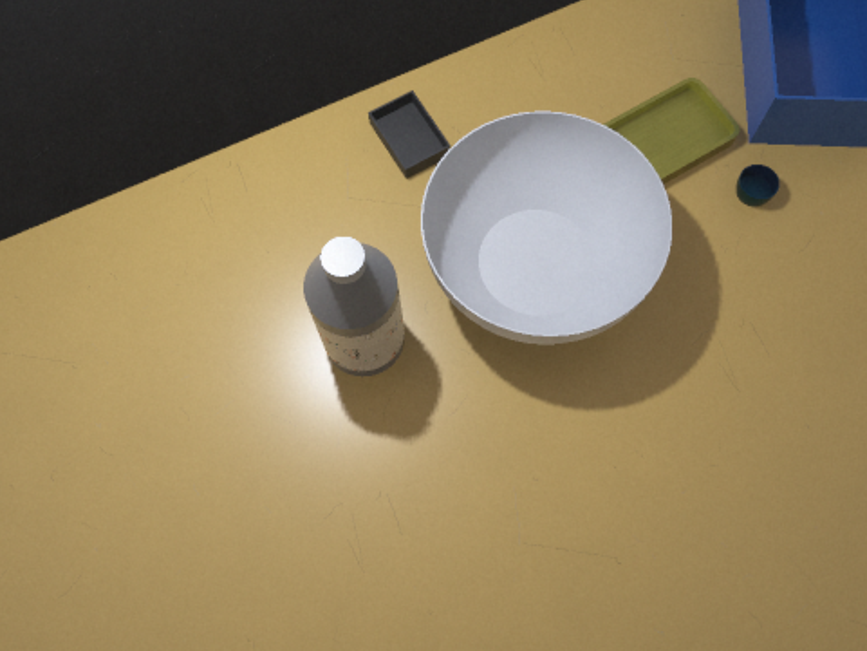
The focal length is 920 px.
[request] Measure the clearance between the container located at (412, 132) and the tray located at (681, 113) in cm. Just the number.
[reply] 12.7
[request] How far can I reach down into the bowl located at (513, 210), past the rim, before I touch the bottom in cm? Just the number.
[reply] 8.3
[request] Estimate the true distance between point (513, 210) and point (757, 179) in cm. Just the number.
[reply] 22.0
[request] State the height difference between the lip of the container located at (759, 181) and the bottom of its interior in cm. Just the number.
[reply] 1.5
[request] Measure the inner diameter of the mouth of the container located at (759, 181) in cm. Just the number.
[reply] 3.2
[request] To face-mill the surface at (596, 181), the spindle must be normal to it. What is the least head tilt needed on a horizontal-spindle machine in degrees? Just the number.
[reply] 36
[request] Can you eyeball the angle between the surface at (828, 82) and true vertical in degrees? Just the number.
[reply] 90
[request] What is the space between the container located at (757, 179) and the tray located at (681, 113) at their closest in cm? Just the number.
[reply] 3.0
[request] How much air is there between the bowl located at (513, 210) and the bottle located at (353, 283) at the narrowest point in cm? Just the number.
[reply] 3.1
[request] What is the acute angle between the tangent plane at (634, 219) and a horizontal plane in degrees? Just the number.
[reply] 58
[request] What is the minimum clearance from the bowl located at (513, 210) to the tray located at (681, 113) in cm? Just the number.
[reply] 2.8
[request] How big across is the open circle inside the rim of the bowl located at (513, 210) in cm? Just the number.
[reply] 19.4
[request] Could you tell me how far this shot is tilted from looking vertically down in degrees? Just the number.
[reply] 20
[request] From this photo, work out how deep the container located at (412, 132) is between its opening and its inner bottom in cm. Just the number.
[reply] 1.6
